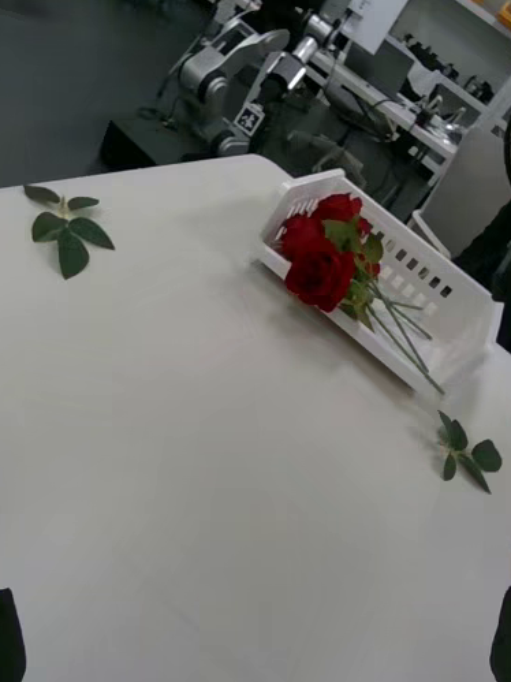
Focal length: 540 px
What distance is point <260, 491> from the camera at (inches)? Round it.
19in
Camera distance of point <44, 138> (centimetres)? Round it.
229cm
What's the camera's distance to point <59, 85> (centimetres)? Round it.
273cm
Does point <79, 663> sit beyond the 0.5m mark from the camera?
no
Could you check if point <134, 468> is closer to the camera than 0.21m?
no
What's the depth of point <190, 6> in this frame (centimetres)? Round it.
561cm
